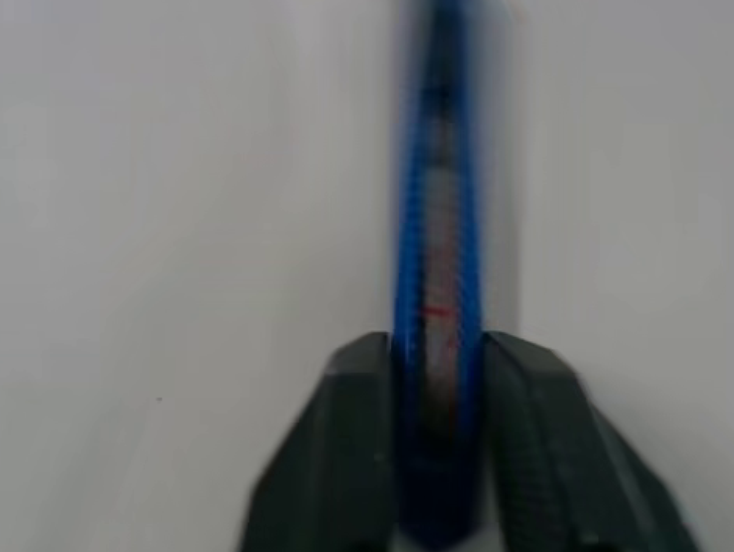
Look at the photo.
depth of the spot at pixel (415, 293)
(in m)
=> 0.094 m
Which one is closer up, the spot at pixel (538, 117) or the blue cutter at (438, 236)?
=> the blue cutter at (438, 236)
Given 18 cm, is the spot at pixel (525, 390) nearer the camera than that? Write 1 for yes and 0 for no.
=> 1
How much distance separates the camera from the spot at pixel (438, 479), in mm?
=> 88 mm
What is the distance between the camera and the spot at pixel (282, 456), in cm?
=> 7.0 cm
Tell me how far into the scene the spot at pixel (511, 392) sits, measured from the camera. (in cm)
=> 7.6 cm
